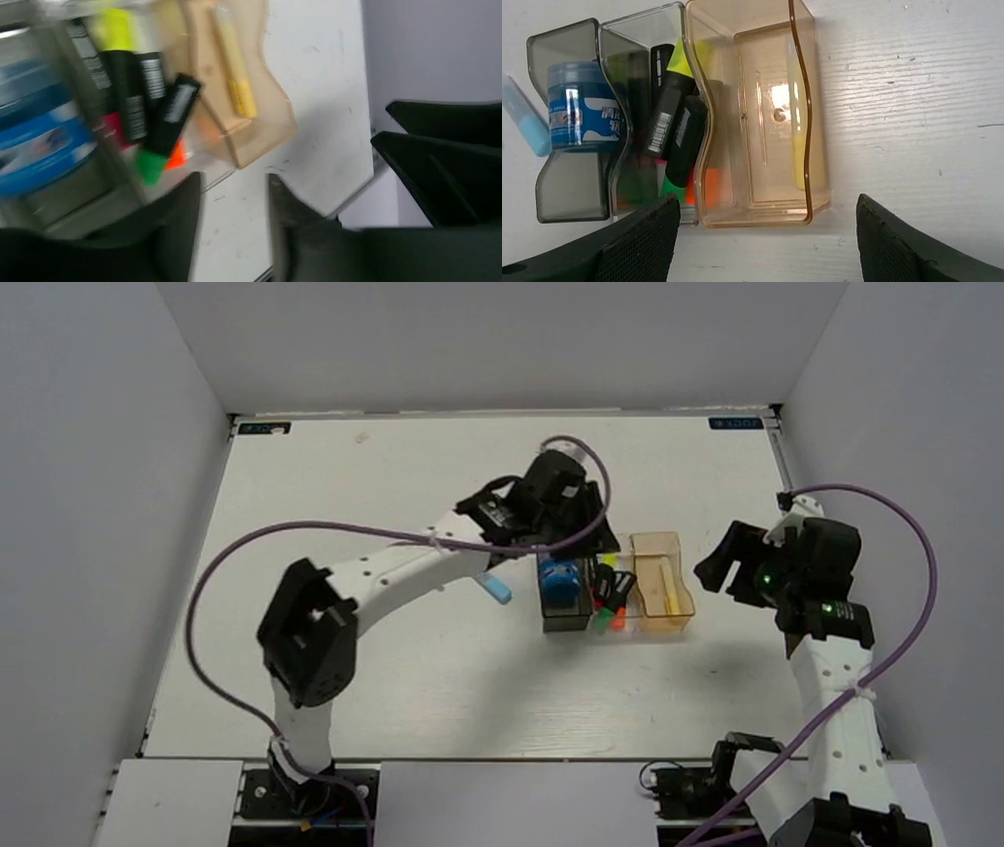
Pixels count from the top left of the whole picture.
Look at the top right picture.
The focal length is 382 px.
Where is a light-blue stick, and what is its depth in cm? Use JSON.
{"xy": [521, 115], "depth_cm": 39.7}
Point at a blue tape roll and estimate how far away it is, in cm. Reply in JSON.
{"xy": [579, 115], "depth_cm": 30.5}
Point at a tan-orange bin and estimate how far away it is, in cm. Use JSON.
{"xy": [753, 202], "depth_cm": 31.9}
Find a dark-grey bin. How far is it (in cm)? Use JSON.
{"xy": [564, 197], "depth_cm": 33.8}
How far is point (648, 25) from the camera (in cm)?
29.9
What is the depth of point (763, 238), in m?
0.32
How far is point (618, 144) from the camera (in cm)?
32.0
